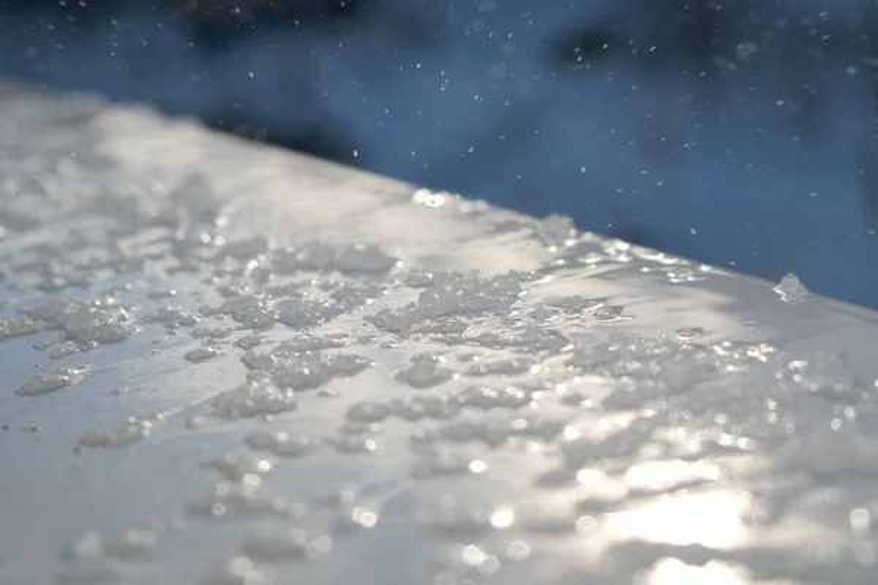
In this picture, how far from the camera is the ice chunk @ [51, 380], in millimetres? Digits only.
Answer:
278
